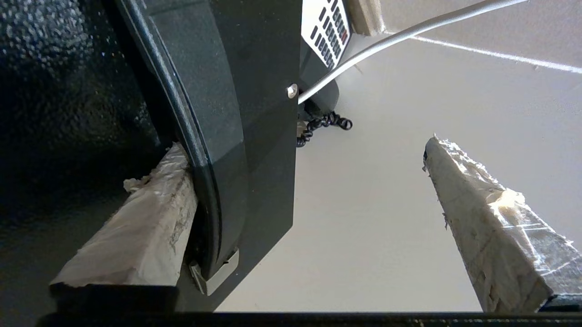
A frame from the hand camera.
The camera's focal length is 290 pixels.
- Let me know how far beyond point x=556, y=253 point x=521, y=96 sits along the viewing direction. Round it.
- around 28 centimetres
- What is the distance between the camera and point x=445, y=255? Round it.
- around 36 centimetres
- So how far is point x=445, y=255 from point x=441, y=227? Round it.
- around 3 centimetres
- How far does the camera sit from point x=418, y=142? Round it.
- around 40 centimetres
